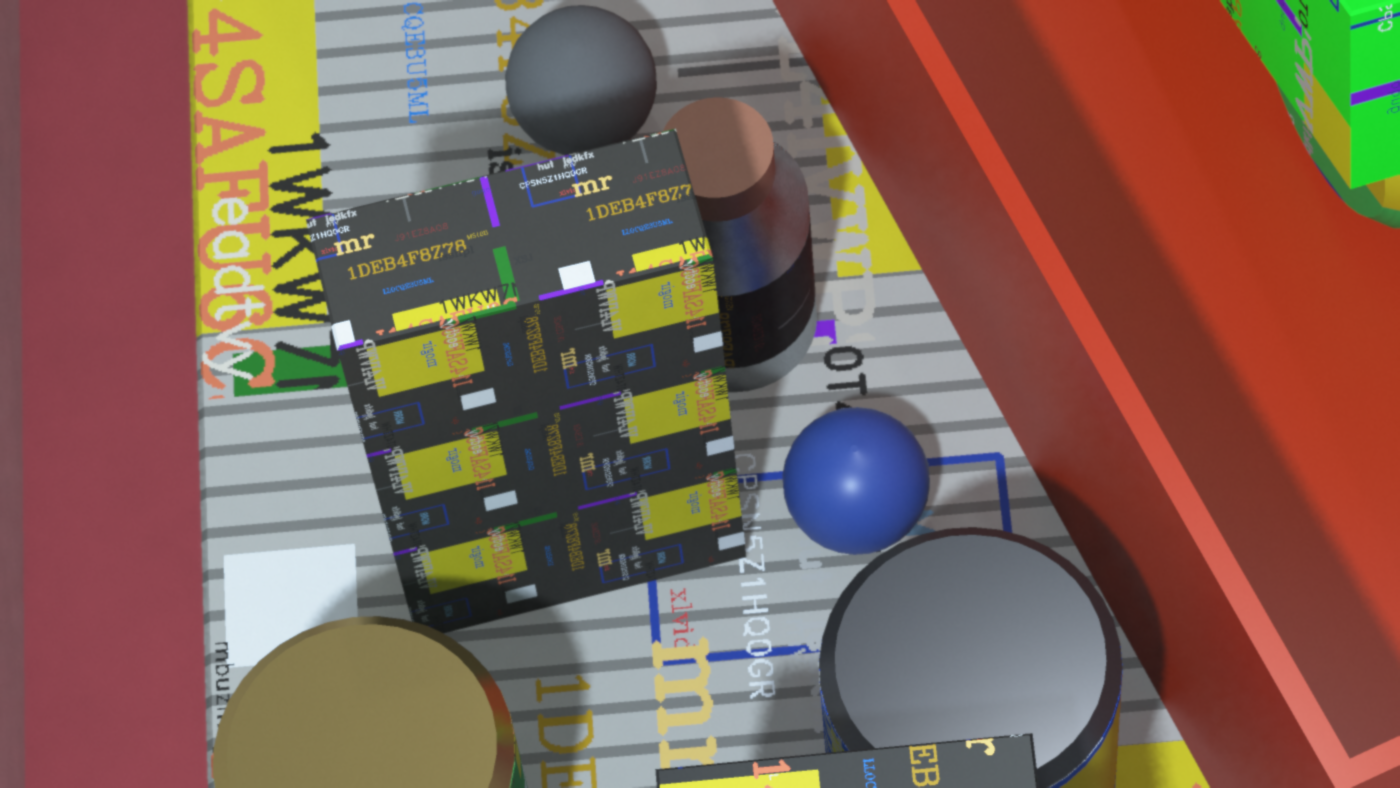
[request] What's the z-distance of the box at 538,380 from the camera in meters? Leave out the unit.
[reply] 1.16
[request] Can you tell how far the bottle at 752,238 is from the camera in meters? Leave out the unit.
[reply] 1.24
[request] From the camera, how far is the ball at 856,480 in meters? Leave out the unit.
[reply] 1.25
[request] Find the distance between pixel 994,573 and the camera. Give it in meters. Leave out the unit.
[reply] 1.15
[request] What's the distance from my viewpoint to pixel 0,771 in meters? Leave out the unit.
[reply] 2.19
[request] How far is pixel 773,24 from the ball at 856,480 in meters? Leave out the unit.
[reply] 0.17
[request] For this image, determine the depth of pixel 1279,373. Give it in meters. Leave out the unit.
[reply] 1.29
[request] distance the bottle at 752,238 and the box at 538,380
Give it in meters. Leave out the unit.
[reply] 0.10
